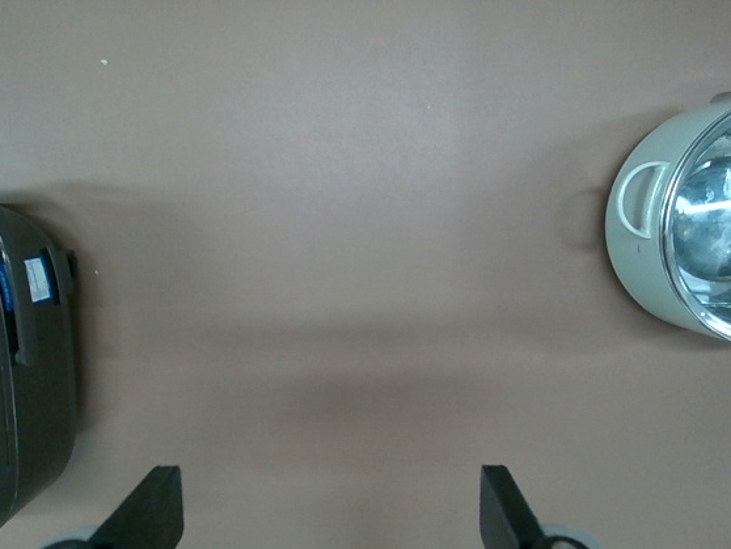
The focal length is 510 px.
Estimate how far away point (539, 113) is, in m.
0.573
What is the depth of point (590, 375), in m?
0.613
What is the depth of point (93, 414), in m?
0.639
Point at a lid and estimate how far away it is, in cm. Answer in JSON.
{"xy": [719, 232], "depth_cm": 55.8}
